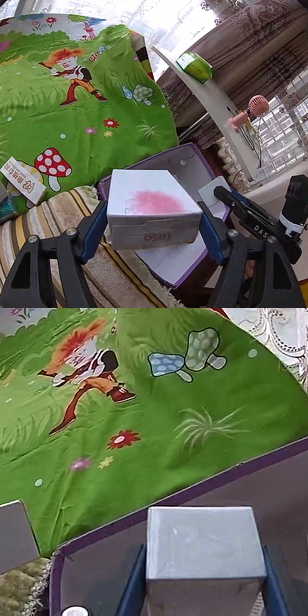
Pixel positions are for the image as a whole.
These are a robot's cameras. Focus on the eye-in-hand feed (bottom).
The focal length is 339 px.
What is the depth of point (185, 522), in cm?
12.2
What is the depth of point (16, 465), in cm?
37.2
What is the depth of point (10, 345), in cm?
58.7
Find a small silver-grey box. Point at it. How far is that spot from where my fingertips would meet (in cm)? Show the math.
Where the fingertips would meet: pixel (207, 556), depth: about 12.9 cm
Small silver-grey box: pixel (203, 556), depth: about 11.0 cm
Forward = object depth - fingertip depth = 11.0 - 12.9 = -1.9 cm
Right of the fingertips: about -0.2 cm
Down from the fingertips: about -0.6 cm
Distance = sqrt(forward^2 + right^2 + down^2) = sqrt((-1.9)^2 + (-0.2)^2 + (-0.6)^2) = 2.0 cm
